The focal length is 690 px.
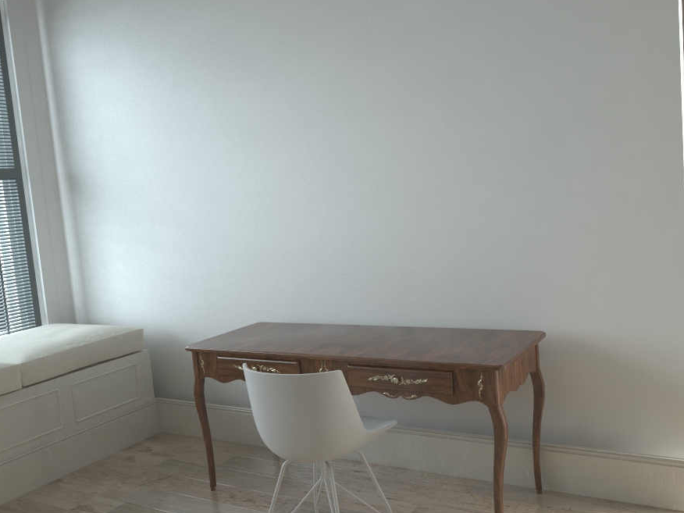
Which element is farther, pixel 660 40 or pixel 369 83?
pixel 369 83

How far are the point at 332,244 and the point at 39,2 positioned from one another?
2.46m

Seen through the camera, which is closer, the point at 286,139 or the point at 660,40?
the point at 660,40

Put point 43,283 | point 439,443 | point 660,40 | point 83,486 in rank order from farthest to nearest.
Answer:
1. point 43,283
2. point 83,486
3. point 439,443
4. point 660,40

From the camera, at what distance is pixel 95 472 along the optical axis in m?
3.42

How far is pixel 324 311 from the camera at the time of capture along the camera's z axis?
338cm

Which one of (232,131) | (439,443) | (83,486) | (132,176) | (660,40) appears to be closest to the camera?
(660,40)

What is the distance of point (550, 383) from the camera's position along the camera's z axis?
2.85 meters

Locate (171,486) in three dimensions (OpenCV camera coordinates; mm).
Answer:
(-783, 1057, 3155)

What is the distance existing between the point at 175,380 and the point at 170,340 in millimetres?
234

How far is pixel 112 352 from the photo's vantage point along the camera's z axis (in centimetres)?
367

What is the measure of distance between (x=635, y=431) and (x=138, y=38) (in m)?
3.12

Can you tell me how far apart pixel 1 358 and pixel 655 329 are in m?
2.94

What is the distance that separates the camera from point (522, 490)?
283 centimetres

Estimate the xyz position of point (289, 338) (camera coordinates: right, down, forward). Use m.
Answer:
(-0.23, 0.36, 3.00)

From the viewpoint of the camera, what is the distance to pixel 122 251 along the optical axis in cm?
406

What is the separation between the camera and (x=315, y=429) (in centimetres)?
223

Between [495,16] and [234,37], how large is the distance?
4.38 ft

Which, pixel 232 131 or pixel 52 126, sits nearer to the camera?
pixel 232 131

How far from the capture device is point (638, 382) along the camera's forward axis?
267 cm

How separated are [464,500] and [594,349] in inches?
31.4

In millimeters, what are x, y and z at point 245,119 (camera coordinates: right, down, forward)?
(-484, -685, 3480)

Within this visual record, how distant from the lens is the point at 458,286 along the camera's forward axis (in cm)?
300
